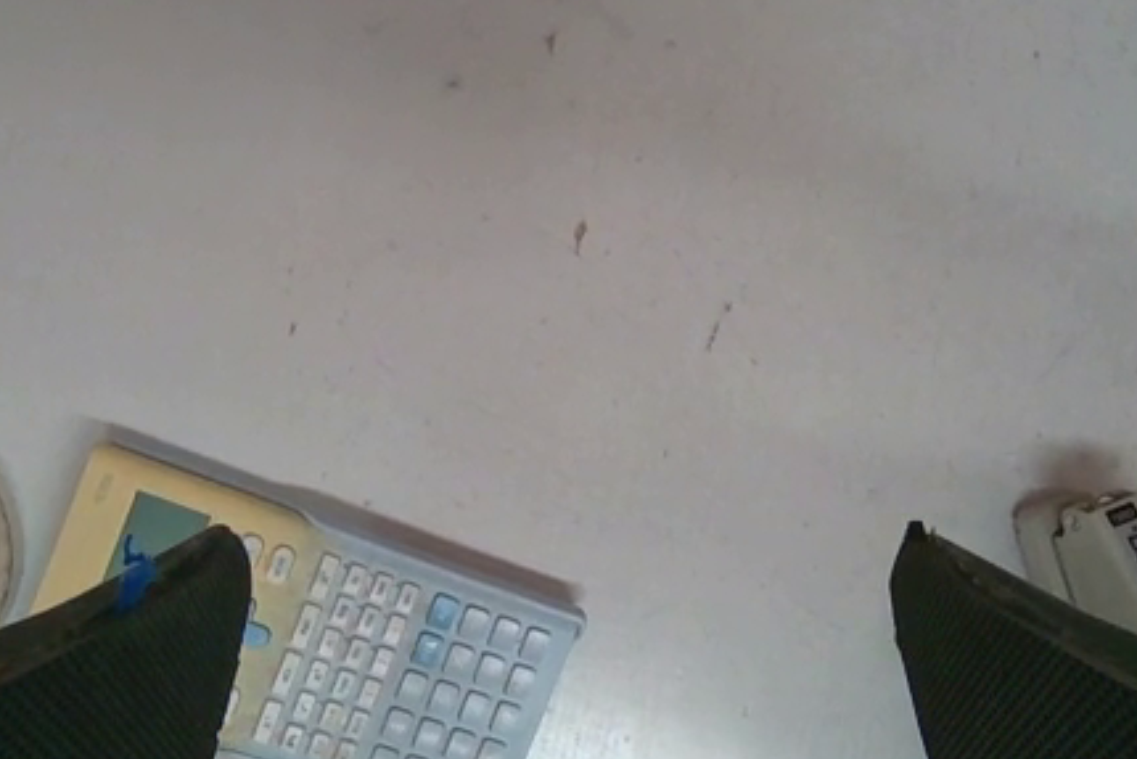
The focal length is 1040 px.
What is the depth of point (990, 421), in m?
0.376
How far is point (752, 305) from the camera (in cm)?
35.6
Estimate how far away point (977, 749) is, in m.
0.119
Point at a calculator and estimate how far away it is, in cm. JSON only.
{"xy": [400, 673], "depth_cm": 32.9}
